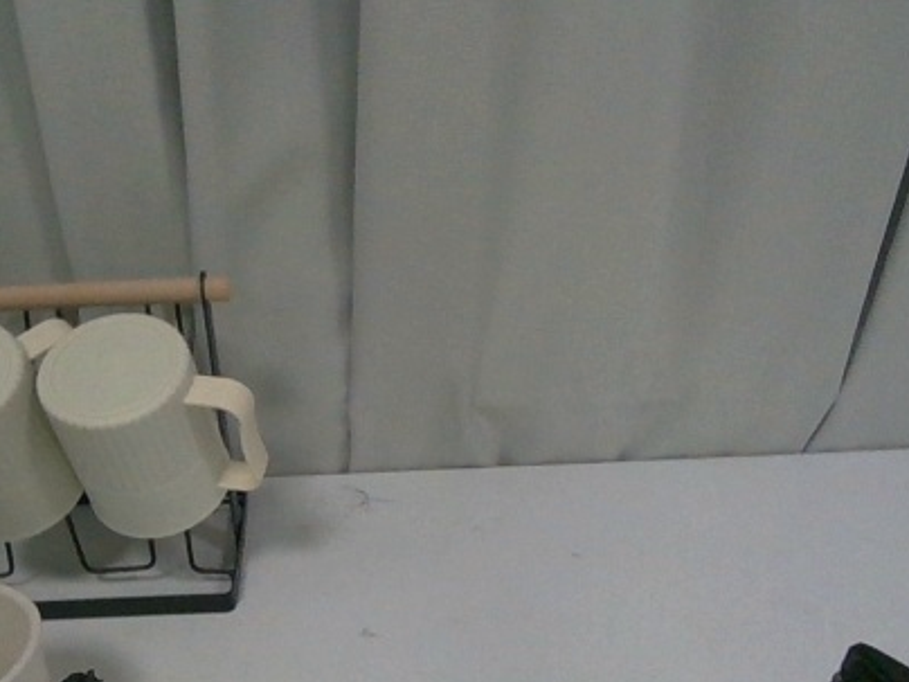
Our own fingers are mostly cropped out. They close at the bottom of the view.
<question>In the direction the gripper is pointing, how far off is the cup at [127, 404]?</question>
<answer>Around 30.2 cm to go.</answer>
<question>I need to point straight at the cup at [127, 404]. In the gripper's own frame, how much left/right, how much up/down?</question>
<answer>Go 11.6 cm to the left and 11.0 cm down.</answer>
